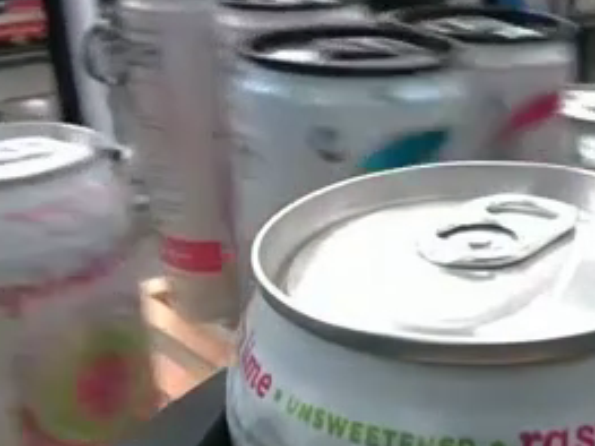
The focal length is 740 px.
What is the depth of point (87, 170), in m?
0.20
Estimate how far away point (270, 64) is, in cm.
16.8
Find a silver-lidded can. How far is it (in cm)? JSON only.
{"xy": [48, 225], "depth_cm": 19.1}
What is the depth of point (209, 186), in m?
0.32
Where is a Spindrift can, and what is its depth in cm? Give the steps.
Location: (349, 98)
Edge pixels: (237, 144), (464, 121)
Span in pixels = sqrt((464 - 237)^2 + (144 - 121)^2) = 228 px
Real span ≈ 5.3 cm
Distance from the camera = focal length * real span / span in pixels = 740 * 5.3 / 228 = 17.2 cm
